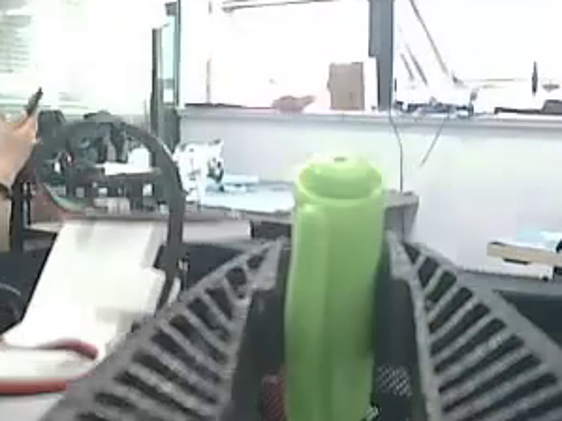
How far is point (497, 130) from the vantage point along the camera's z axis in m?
2.92

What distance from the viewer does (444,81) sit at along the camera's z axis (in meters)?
3.06

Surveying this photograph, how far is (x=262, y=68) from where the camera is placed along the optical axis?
3.82m

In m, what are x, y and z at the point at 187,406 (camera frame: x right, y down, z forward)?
(-0.010, 0.020, 0.095)

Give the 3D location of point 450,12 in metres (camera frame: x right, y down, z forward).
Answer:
(0.614, -0.722, 3.022)

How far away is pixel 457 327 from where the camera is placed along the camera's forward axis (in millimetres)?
104

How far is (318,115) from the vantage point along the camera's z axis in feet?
11.71

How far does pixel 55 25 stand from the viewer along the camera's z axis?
371.1 cm

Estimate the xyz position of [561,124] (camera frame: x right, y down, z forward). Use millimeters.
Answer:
(921, -276, 2721)

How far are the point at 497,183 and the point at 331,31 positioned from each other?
3.320ft

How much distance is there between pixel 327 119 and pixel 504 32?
90.7 cm

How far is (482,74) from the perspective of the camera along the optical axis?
2962 mm

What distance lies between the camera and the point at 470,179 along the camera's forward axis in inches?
118.65

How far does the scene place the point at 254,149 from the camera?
3.89m
